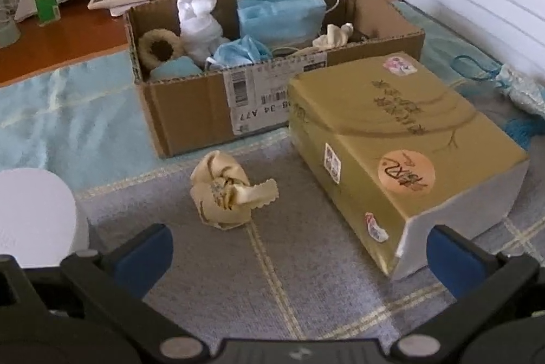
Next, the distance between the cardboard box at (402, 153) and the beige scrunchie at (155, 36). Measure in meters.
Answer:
0.251m
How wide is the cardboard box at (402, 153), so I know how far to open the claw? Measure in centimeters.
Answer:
10.5cm
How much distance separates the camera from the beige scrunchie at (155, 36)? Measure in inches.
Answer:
13.5in
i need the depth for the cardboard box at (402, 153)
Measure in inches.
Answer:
8.0in
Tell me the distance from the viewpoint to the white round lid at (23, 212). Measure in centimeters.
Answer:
16.0cm
